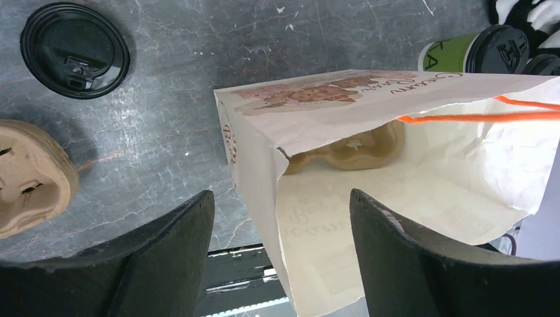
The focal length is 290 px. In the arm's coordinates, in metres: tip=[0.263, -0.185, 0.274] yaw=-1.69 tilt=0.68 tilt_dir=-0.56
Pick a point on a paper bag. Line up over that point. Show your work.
Paper bag: at (463, 181)
Going straight down, the gripper lands at: (218, 122)
Gap right in the picture ~ 0.198 m
Gap up in the picture ~ -0.035 m
Picture right, in the arm's axes = (cos(yaw), sin(yaw)) = (cos(-1.69), sin(-1.69)) = (-0.119, -0.993)
Picture up, in the arm's axes = (-sin(yaw), cos(yaw)) = (0.993, -0.119)
Move = gap right * picture right + gap up * picture up = 0.198 * (-0.119, -0.993) + (-0.035) * (0.993, -0.119) = (-0.058, -0.192) m
New position = tip + move = (0.263, -0.185) + (-0.058, -0.192) = (0.205, -0.377) m
Distance to move = sqrt((-0.058)**2 + (-0.192)**2) = 0.201 m
Lined up to begin with (within 0.02 m)? 0.201 >= 0.02, so no
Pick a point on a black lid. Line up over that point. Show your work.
Black lid: at (74, 49)
Going straight down, the gripper lands at: (218, 122)
Gap right in the picture ~ -0.148 m
Gap up in the picture ~ 0.088 m
Picture right, in the arm's axes = (cos(yaw), sin(yaw)) = (cos(-1.69), sin(-1.69)) = (-0.119, -0.993)
Picture up, in the arm's axes = (-sin(yaw), cos(yaw)) = (0.993, -0.119)
Move = gap right * picture right + gap up * picture up = -0.148 * (-0.119, -0.993) + 0.088 * (0.993, -0.119) = (0.105, 0.136) m
New position = tip + move = (0.263, -0.185) + (0.105, 0.136) = (0.368, -0.049) m
Distance to move = sqrt(0.105**2 + 0.136**2) = 0.172 m
Lined up to begin with (within 0.02 m)? 0.172 >= 0.02, so no
